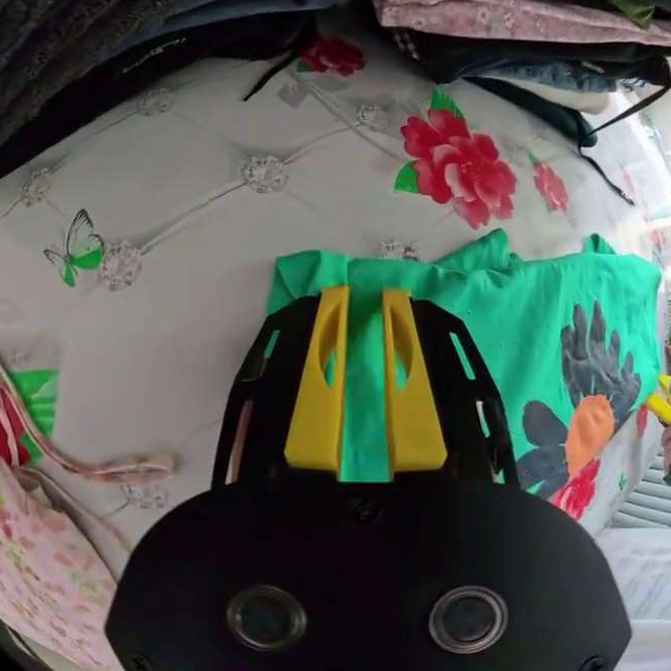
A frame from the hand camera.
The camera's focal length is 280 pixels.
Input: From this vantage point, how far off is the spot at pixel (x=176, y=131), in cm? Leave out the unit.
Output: 16.4
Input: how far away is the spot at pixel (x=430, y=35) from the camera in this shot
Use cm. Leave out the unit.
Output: 15.1
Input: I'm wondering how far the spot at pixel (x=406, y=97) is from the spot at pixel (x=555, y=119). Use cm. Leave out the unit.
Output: 30.0
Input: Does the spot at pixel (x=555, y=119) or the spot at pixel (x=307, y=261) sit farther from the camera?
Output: spot at pixel (x=555, y=119)
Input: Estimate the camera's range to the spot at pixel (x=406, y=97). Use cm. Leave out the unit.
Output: 21.9
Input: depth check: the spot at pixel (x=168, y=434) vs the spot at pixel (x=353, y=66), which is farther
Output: spot at pixel (x=353, y=66)
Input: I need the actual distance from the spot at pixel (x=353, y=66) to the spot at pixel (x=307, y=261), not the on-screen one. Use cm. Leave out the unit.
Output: 22.4
